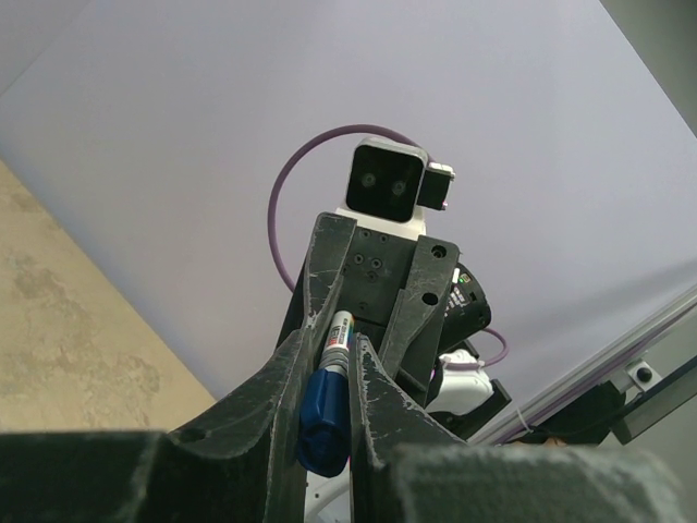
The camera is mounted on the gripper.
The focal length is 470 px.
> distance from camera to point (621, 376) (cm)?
Maybe 79.3cm.
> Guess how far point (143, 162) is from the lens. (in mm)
835mm or so.
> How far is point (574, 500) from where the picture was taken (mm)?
Roughly 30mm.
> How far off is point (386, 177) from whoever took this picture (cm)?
The depth is 27.5cm.
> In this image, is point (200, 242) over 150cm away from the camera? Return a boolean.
False
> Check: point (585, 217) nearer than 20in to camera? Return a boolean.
False
